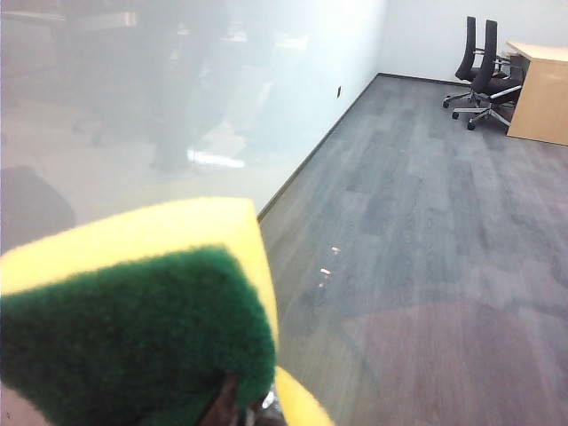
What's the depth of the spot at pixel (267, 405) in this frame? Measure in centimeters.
I'd estimate 8.2 centimeters.
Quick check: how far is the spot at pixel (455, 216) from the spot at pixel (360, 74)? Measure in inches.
Roughly 91.1 inches in a straight line.
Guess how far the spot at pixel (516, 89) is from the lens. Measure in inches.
Approximately 141.7 inches.
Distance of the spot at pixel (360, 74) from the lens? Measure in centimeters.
415.0 centimeters or so.
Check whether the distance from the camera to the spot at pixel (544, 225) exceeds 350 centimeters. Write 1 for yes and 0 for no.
0
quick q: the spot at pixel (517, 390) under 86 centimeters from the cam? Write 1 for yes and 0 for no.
0
